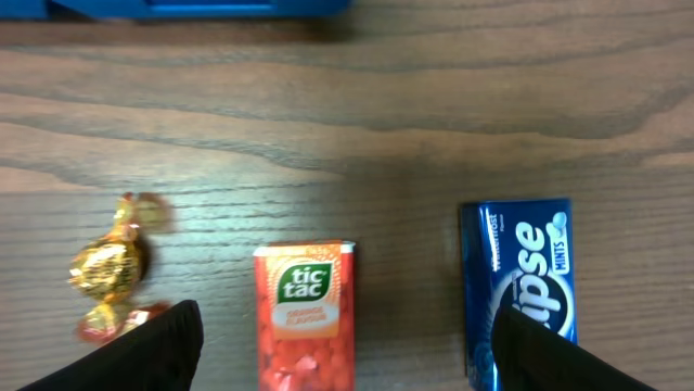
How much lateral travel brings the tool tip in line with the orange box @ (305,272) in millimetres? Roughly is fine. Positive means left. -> +15
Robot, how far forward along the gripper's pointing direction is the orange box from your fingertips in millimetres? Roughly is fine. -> 32
